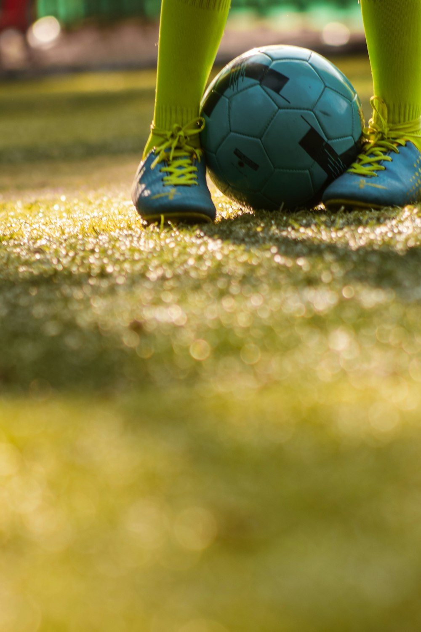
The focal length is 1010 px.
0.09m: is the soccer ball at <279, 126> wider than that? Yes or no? Yes
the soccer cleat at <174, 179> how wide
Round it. 0.1m
